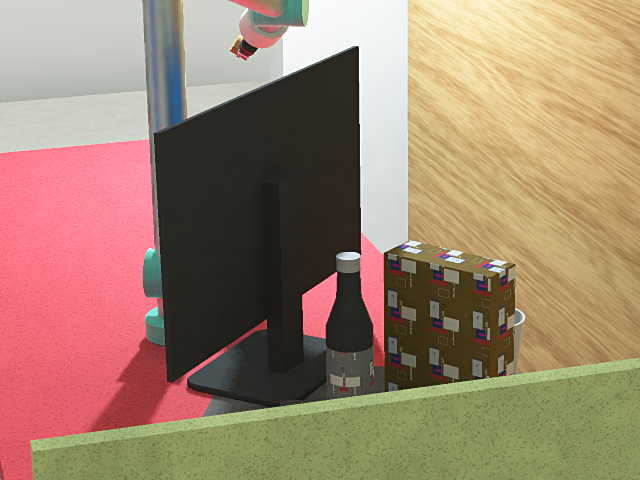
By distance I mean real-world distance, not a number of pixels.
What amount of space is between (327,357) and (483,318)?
0.200 meters

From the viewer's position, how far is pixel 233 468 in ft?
4.301

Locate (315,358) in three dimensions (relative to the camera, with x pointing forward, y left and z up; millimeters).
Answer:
(2277, 6, -164)

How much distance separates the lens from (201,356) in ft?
6.816

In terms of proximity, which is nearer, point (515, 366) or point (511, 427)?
point (511, 427)

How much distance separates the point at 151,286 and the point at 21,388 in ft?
0.784

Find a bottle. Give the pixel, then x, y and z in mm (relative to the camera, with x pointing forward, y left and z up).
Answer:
(349,335), at (2019, -36, -117)

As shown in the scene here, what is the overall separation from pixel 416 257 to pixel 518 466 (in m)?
0.730

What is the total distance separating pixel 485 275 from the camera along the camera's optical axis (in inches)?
79.77

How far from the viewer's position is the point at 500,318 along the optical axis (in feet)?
6.754

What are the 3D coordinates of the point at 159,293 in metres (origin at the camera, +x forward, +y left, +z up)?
(2.340, 0.229, -0.076)

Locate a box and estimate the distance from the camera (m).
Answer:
(446, 317), 2.079 m

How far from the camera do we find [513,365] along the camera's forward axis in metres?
2.109

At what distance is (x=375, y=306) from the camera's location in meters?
2.486

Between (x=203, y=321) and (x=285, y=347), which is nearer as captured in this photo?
(x=203, y=321)

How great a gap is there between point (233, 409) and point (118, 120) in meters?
3.926

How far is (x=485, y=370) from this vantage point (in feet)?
6.773

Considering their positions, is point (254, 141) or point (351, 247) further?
point (351, 247)

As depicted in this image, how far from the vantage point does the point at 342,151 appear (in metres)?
2.347
